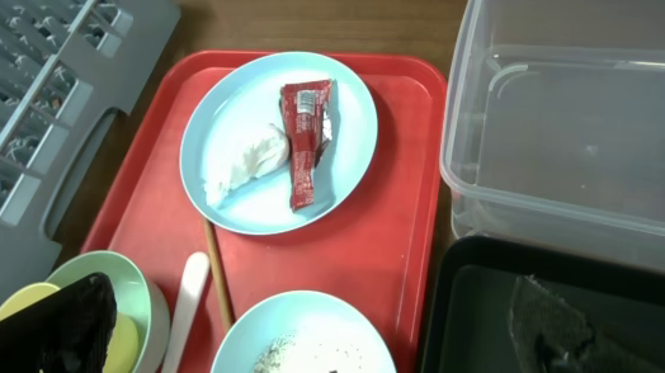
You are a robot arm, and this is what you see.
the light-blue plate at (237, 107) physical width = 18.4 cm
true distance the light-blue plate at (237, 107) to the red tray at (354, 256) = 19.0 cm
